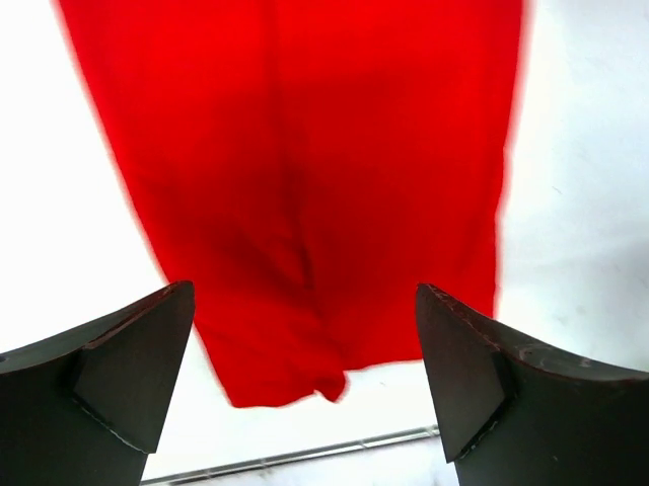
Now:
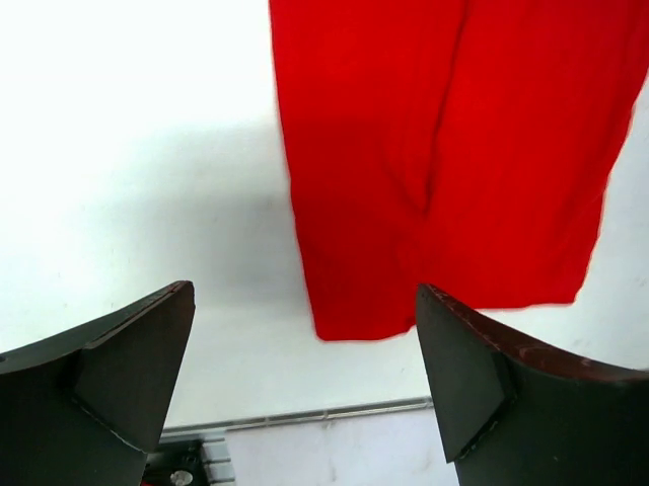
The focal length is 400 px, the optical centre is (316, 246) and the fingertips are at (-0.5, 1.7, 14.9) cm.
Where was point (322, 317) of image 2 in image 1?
[231, 386]
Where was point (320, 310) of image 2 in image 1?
[228, 380]
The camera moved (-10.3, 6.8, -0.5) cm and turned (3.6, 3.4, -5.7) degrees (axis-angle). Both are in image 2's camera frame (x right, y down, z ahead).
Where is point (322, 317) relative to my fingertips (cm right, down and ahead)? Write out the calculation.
In image 1: (231, 386)
Lens distortion: small
Corrected for the turn = (231, 386) rotated by (-3.6, -3.4, 5.7) degrees = (188, 407)
Parallax in x = 188 − 322 = -134 px
Pixels from centre = 188 − 316 = -128 px
Depth = (focal length × move right − pixels from centre × move ahead) / parallax = (400 × (-10.3) − (-128) × (-0.5)) / (-134) = (-4120 − 64) / (-134) = -4184 / (-134) = 31.2 cm
Right of the camera = (x − centre x) × depth / focal length = (322 − 316) × 31.2 / 400 = 0.5 cm
Down from the camera = (y − centre y) × depth / focal length = (317 − 246) × 31.2 / 400 = 5.5 cm
From the fingertips = (right, down, depth) − fingertips = (0.5, 5.5, 31.2) − (-0.5, 1.7, 14.9) = (1.0, 3.8, 16.3) cm
Would the fingertips close on that exact spot? no
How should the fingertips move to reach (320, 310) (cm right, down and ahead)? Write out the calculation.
In image 1: (228, 380)
Lens distortion: small
Corrected for the turn = (228, 380) rotated by (-3.6, -3.4, 5.7) degrees = (186, 400)
Parallax in x = 186 − 320 = -134 px
Pixels from centre = 186 − 316 = -130 px
Depth = (focal length × move right − pixels from centre × move ahead) / parallax = (400 × (-10.3) − (-130) × (-0.5)) / (-134) = (-4120 − 65) / (-134) = -4185 / (-134) = 31.2 cm
Right of the camera = (x − centre x) × depth / focal length = (320 − 316) × 31.2 / 400 = 0.3 cm
Down from the camera = (y − centre y) × depth / focal length = (310 − 246) × 31.2 / 400 = 5.0 cm
From the fingertips = (right, down, depth) − fingertips = (0.3, 5.0, 31.2) − (-0.5, 1.7, 14.9) = (0.8, 3.3, 16.3) cm
Would the fingertips close on that exact spot? no
